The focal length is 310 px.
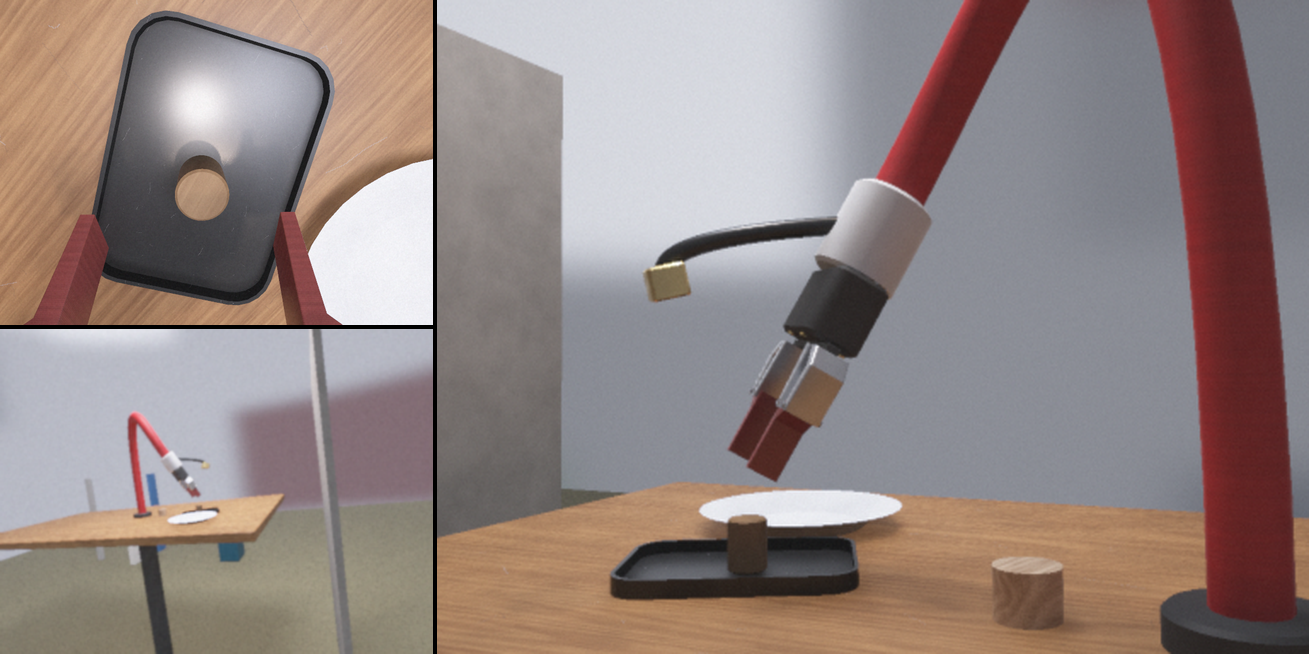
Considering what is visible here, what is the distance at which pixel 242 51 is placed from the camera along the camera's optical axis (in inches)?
7.07

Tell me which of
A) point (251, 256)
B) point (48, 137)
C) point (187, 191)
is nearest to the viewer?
point (187, 191)

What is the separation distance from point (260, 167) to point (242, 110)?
3.7 cm

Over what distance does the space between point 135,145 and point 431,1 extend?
0.634ft

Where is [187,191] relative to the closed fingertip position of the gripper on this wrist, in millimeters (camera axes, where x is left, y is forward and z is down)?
(4, 36, -12)

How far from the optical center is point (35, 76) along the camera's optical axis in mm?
179

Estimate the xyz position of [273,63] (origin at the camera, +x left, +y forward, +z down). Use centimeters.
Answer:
(-3.3, 18.2, -5.7)

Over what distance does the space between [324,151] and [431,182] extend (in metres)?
0.068

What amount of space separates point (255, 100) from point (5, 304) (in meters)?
0.213

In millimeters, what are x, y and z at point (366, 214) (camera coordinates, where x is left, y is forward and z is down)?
(-95, 198, 33)

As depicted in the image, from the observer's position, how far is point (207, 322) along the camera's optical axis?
0.729 ft

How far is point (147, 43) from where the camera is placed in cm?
17.5

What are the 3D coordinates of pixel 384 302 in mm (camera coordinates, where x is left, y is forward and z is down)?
(-119, 223, 100)

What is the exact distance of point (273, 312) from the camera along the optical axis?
0.734 ft

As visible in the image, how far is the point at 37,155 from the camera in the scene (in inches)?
7.43

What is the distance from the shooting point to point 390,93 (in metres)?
0.193

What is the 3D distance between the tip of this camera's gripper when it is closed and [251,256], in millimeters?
100

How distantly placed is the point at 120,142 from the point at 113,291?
0.103 meters

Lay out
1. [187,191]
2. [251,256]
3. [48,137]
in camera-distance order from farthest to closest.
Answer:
1. [251,256]
2. [48,137]
3. [187,191]

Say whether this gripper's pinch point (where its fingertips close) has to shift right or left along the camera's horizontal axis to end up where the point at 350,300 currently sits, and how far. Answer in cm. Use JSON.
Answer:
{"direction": "right", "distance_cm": 10.5}

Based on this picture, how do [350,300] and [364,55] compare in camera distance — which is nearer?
[364,55]

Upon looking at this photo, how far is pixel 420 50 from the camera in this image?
18.9cm

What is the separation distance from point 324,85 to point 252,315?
0.163m

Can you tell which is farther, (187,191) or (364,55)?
(364,55)

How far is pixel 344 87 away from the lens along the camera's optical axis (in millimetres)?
191

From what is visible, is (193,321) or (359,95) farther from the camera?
(193,321)

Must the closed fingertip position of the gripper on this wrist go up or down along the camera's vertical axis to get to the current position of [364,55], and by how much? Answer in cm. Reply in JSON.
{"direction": "up", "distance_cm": 9.1}
